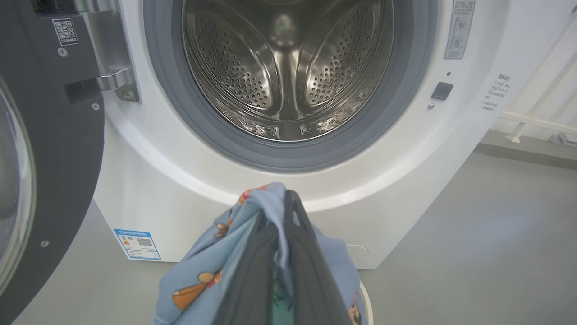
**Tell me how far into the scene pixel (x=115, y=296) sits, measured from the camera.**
16.6 inches

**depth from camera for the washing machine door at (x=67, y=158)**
7.9 inches

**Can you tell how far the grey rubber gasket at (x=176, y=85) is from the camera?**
10.3 inches

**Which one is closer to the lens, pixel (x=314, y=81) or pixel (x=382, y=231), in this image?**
Pixel (x=382, y=231)

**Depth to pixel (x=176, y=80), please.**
10.2 inches

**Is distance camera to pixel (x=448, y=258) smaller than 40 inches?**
Yes

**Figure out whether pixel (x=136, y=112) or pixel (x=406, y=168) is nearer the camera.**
Pixel (x=136, y=112)

